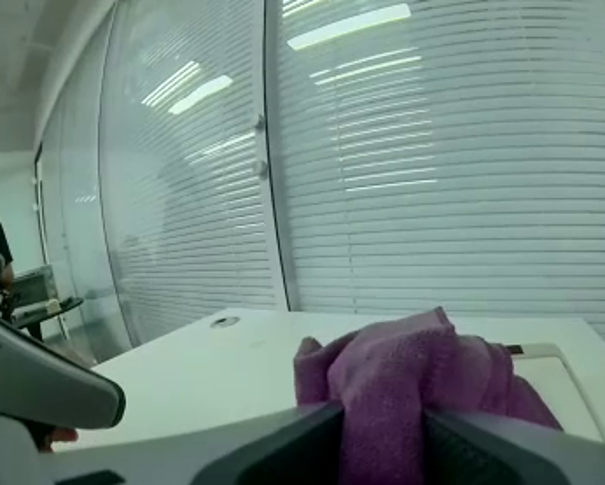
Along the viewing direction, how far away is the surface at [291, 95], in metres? About 0.58 m.
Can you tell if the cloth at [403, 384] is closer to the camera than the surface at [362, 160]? Yes
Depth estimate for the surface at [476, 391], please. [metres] The camera is 0.09 m from the surface at [476, 391].
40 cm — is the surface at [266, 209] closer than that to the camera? No
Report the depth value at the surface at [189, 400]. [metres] 0.32 m.
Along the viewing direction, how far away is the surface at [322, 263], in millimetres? About 593 mm.
